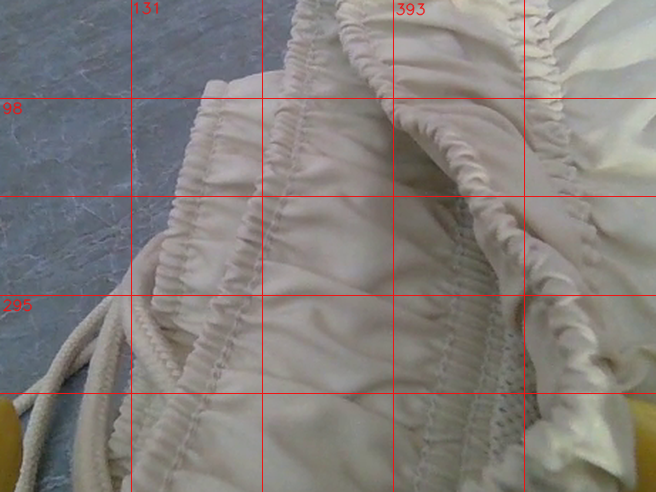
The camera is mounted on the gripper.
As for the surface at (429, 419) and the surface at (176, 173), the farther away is the surface at (176, 173).
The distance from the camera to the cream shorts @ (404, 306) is 10.2 cm.
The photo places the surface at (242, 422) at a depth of 8.9 cm.
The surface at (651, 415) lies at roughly 8.7 cm from the camera.
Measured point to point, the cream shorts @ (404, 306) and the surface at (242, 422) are 3.5 cm apart.
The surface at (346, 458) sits 8.8 cm from the camera.
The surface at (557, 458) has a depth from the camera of 6.5 cm.
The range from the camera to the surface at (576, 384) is 6.9 cm.
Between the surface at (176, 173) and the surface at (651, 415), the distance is 19.2 cm.
